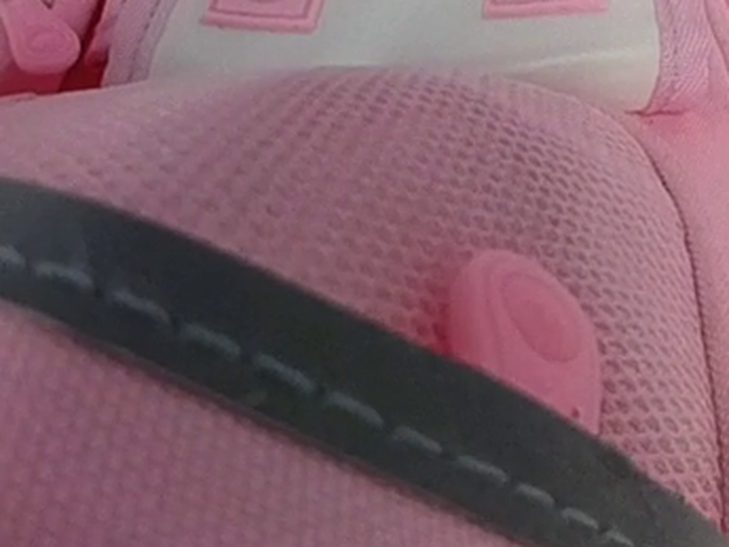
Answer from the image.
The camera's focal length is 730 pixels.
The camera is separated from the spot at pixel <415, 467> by 5 cm.
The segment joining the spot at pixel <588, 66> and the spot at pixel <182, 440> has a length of 11 cm.
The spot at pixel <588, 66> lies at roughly 13 cm from the camera.
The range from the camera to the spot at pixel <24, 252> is 5 cm.
